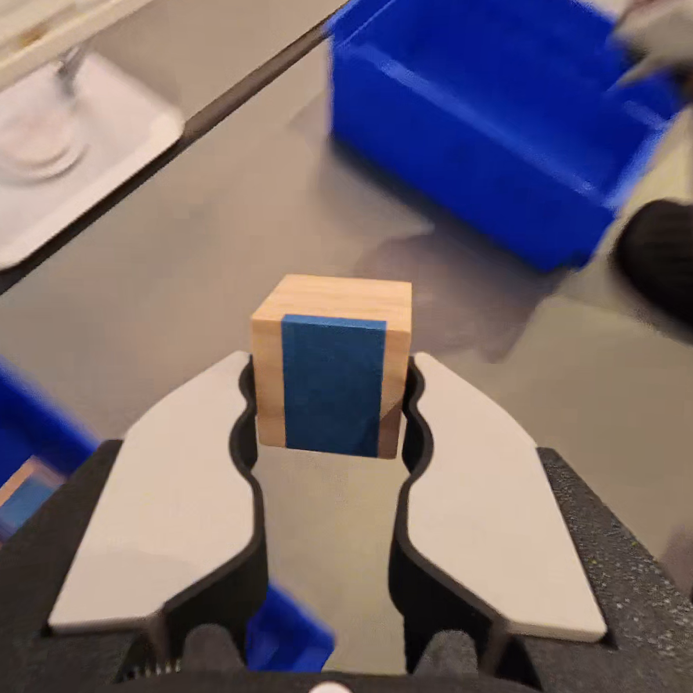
[INFO] pixel <224, 38> depth value: 53.3 centimeters.
[INFO] estimated depth of pixel <418, 190>: 48.5 centimeters.
[INFO] the table seen at <170, 311> z distance from camera: 38.9 centimeters.
[INFO] closer to viewer pixel <282, 405> vs pixel <595, 499>: Pixel <595, 499>.
[INFO] sensor-to-pixel <208, 336> distance: 38.5 centimeters.
[INFO] estimated depth of pixel <15, 213>: 40.0 centimeters.
[INFO] measured depth of pixel <636, 444>: 40.3 centimeters.
